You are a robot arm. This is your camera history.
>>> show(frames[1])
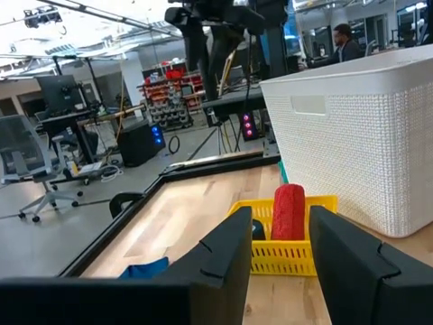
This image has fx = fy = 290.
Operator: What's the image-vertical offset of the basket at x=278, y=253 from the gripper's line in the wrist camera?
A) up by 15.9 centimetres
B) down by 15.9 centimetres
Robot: B
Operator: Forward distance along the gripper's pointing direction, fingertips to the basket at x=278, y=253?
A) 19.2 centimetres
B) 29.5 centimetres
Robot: A
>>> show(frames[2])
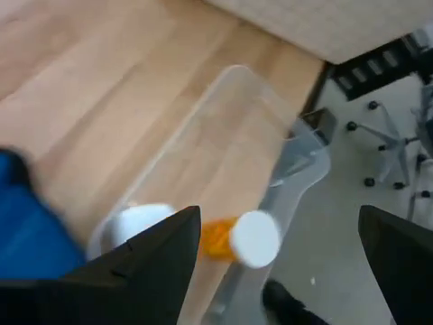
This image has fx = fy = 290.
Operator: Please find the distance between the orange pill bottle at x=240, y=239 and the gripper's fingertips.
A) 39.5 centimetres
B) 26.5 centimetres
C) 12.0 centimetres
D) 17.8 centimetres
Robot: C
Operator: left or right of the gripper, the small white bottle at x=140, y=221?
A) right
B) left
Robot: B
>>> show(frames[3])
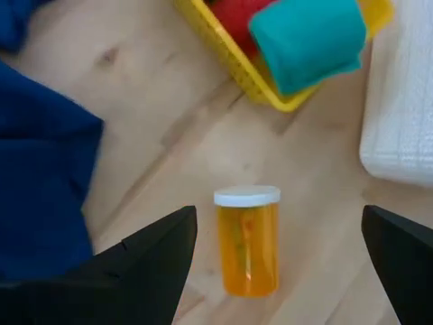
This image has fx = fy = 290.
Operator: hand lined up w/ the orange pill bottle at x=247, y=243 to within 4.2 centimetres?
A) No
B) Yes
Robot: A
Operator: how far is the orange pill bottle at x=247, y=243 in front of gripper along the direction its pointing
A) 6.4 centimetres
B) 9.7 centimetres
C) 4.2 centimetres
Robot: A
